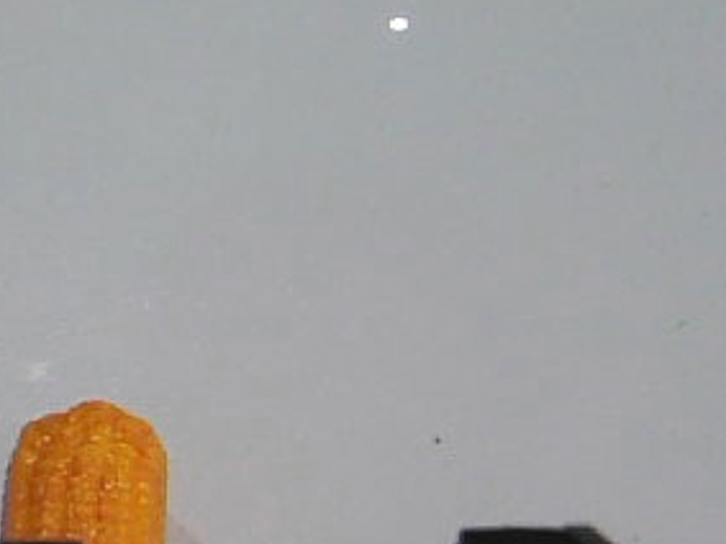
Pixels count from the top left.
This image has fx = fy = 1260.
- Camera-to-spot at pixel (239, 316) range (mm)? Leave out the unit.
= 437
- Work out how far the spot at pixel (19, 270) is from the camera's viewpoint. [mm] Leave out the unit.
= 453
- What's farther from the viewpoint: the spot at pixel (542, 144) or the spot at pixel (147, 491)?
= spot at pixel (542, 144)
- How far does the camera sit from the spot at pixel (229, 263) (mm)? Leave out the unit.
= 454
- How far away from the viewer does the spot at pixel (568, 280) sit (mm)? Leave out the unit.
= 447
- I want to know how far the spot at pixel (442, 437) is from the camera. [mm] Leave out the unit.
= 403
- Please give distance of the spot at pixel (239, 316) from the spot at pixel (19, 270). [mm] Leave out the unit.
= 86
